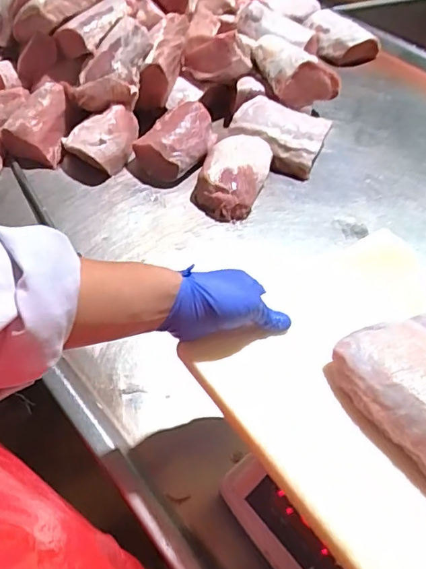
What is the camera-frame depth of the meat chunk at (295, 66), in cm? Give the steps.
Edge pixels: (252, 47), (336, 96)
Actual size across the line of sight ≈ 19.0 cm
Size in the image = sqrt((336 - 252)^2 + (96 - 47)^2) = 97 px
Focal length ≈ 510 px
Depth = focal length * actual size / size in the image = 510 * 19.0 / 97 = 99.9 cm
